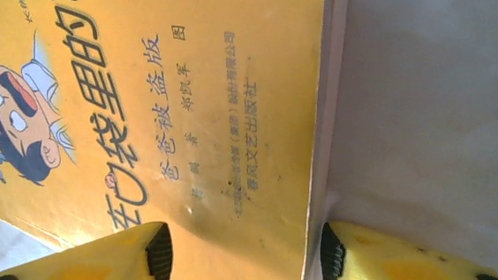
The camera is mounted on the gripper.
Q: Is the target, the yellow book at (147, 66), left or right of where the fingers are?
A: left
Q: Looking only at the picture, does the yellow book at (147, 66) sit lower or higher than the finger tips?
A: higher
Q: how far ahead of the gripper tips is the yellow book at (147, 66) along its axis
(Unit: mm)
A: about 15 millimeters
